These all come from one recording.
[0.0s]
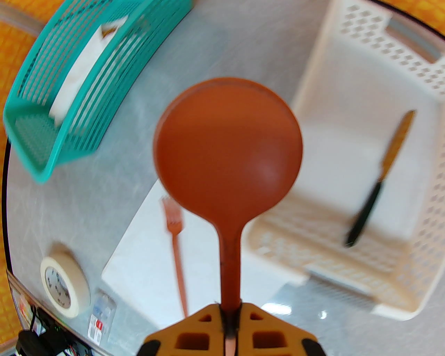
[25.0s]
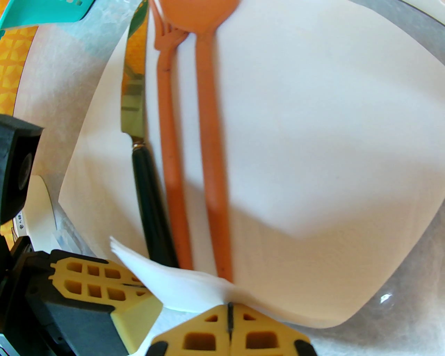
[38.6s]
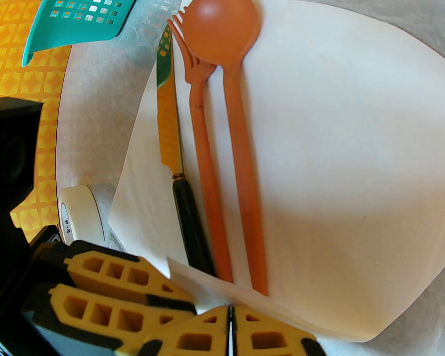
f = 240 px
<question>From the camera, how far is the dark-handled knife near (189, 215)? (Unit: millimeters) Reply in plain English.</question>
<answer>The camera is 122 mm from the dark-handled knife near (189, 215).</answer>
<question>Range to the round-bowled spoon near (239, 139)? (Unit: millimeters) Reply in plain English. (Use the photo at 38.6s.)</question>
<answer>It's about 98 mm away.</answer>
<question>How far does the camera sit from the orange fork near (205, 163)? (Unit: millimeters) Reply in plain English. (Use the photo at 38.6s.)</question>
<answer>It's 113 mm away.</answer>
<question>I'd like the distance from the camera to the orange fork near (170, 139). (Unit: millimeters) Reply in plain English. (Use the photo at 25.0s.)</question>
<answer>About 102 mm.</answer>
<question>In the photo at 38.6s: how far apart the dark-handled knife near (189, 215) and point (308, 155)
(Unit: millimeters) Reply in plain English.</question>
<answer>Straight line: 68 mm.</answer>
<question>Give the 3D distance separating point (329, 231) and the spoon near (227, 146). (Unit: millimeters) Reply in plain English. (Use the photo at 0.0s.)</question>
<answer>It's about 217 mm.</answer>
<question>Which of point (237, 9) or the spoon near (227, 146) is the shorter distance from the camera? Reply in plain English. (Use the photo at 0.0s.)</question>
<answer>Looks like the spoon near (227, 146).</answer>
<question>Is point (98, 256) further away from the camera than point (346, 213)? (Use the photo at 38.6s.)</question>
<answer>yes</answer>
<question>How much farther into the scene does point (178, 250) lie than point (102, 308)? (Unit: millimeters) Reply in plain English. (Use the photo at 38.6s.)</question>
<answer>70 mm, approximately.</answer>
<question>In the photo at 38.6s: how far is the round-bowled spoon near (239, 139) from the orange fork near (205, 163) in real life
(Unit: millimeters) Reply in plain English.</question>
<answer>My estimate is 23 mm.</answer>
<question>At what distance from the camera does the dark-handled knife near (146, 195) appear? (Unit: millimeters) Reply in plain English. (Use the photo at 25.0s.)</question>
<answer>Roughly 108 mm.</answer>
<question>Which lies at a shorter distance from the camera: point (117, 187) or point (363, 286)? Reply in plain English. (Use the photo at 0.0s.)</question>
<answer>Point (363, 286) is in front.</answer>
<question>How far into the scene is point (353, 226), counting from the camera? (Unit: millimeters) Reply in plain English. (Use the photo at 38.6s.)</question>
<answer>It's roughly 75 mm from the lens.</answer>
